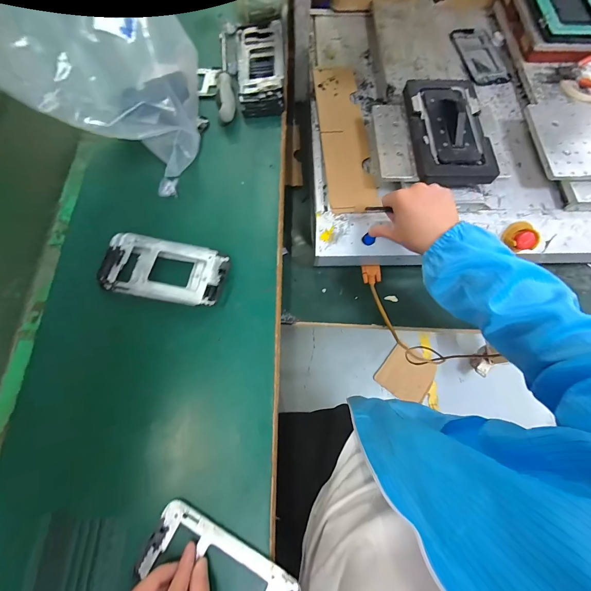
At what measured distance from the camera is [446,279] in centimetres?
34.6

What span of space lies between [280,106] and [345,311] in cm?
37.2

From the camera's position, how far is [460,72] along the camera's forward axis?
1.806 feet

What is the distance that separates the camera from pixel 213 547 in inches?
11.70

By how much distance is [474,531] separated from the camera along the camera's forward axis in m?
0.20

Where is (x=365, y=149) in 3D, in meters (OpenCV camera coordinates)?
(0.122, -0.255, 0.499)

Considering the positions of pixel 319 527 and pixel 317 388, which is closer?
pixel 319 527

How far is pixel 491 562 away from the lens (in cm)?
18.2

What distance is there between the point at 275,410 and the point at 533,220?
1.625ft

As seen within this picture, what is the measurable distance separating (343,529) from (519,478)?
0.26 m

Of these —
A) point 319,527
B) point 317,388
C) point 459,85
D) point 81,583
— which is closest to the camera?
point 81,583

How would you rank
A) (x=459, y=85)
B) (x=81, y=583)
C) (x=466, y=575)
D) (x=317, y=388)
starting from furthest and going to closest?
(x=317, y=388)
(x=459, y=85)
(x=81, y=583)
(x=466, y=575)

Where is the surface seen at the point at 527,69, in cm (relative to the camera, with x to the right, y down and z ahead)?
(44.1, -43.0, 54.4)

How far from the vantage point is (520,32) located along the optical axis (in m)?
0.56

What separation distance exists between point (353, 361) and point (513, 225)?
756 mm

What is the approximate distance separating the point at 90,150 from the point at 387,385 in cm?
109.0

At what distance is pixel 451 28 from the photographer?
597 millimetres

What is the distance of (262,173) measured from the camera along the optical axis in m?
0.45

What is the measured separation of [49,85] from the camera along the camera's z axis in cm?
29.2

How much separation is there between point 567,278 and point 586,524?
0.57m

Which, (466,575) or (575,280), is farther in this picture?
(575,280)

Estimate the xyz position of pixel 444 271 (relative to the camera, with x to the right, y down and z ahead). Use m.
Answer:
(0.176, -0.028, 0.340)
